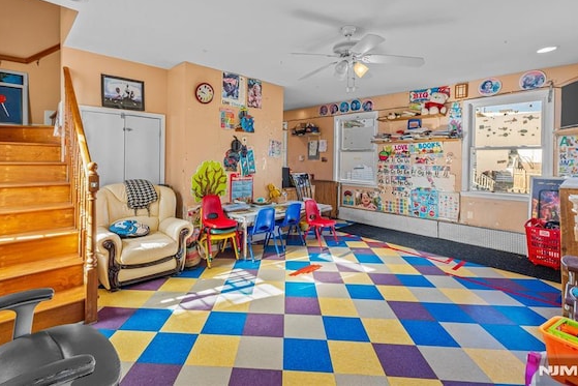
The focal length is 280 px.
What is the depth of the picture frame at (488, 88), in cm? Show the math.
Edge pixels: (478, 87), (501, 87)
Real span ≈ 36.1 cm
Span in pixels = 501 − 478 = 23 px
Distance from the camera = focal length × real span ÷ span in pixels = 280 × 36.1 ÷ 23 = 439.5 cm
